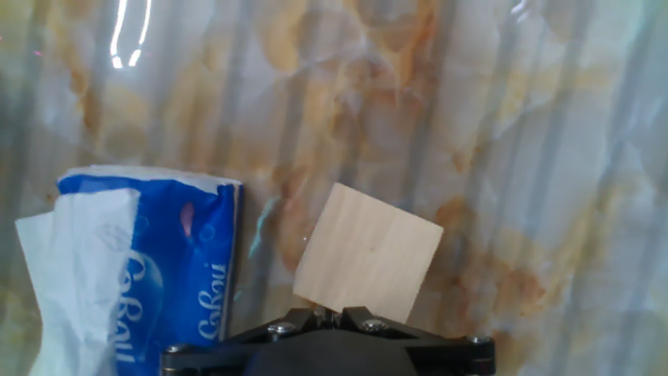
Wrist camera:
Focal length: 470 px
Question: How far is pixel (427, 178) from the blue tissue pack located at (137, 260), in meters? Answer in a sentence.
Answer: Pixel (427, 178) and the blue tissue pack located at (137, 260) are 0.174 metres apart.

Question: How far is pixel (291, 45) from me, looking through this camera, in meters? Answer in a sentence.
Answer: The depth at pixel (291, 45) is 0.286 metres.

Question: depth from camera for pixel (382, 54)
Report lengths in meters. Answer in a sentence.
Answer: Seen from the camera, pixel (382, 54) lies at a depth of 0.288 metres.

